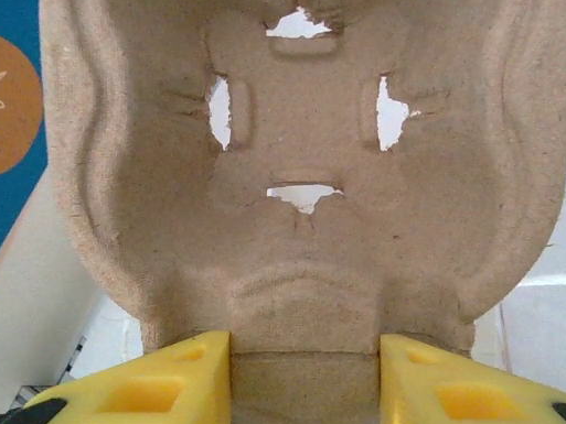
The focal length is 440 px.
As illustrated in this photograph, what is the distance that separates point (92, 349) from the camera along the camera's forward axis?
1.942 feet

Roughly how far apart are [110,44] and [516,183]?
83 millimetres

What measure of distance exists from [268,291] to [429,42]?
0.216ft

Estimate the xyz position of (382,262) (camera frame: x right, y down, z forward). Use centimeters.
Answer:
(2.1, 1.1, 9.3)

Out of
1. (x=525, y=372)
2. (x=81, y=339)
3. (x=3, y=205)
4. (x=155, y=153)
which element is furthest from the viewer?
(x=81, y=339)

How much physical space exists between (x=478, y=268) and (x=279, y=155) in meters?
0.055

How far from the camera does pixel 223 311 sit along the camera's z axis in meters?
0.091

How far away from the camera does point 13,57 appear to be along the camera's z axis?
49.4 cm

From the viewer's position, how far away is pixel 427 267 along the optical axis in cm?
9.1

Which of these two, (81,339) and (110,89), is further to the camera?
(81,339)

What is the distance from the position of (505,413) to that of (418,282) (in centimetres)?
2.9

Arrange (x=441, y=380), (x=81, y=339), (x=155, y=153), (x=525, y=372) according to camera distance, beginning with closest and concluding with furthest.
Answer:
(x=441, y=380) → (x=155, y=153) → (x=525, y=372) → (x=81, y=339)

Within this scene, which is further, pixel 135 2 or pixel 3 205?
pixel 3 205

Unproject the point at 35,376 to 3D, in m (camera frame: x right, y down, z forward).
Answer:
(-0.343, 0.229, 0.620)

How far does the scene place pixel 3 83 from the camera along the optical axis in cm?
49.1

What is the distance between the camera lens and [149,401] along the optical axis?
75mm

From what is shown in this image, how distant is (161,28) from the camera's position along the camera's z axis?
0.094 m

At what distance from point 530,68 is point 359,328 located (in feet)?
0.197

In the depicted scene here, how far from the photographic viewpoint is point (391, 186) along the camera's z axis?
0.108 metres

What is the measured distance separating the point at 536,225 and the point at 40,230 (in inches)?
23.93

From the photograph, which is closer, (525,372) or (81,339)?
(525,372)

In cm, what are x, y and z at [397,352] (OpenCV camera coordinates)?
(2.2, 2.6, 8.1)

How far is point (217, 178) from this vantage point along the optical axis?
0.112 metres
